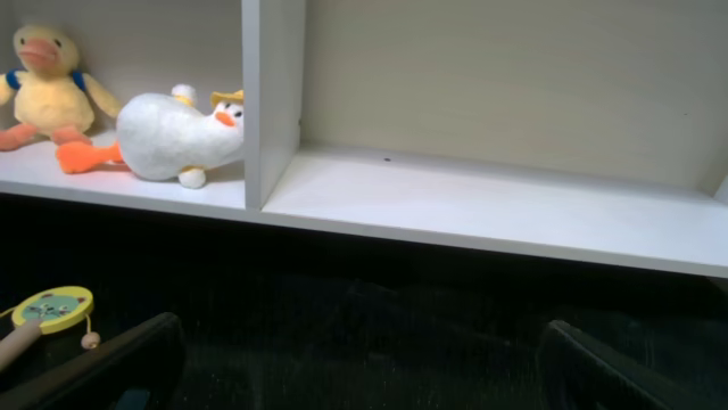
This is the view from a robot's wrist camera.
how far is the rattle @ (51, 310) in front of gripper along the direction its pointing Still 13.3 cm.
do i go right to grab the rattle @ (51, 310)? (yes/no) no
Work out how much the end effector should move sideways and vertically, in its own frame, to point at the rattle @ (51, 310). Move the gripper 23.8 cm to the left and 12.7 cm down.
